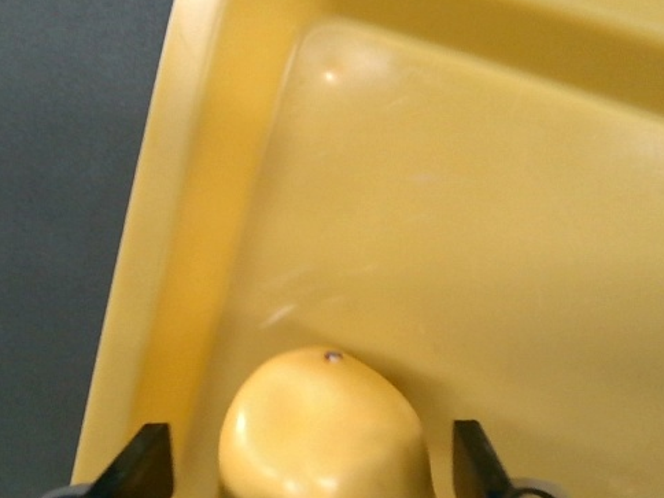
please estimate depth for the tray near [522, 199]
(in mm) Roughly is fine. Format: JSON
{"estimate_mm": 156}
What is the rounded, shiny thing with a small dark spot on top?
It looks like a yellow fruit, possibly a toy one.
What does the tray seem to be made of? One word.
Plastic
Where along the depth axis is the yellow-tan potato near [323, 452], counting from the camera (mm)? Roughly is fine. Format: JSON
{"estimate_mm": 134}
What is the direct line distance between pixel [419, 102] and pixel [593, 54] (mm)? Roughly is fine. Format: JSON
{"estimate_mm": 48}
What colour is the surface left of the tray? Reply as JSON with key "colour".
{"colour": "dark grey"}
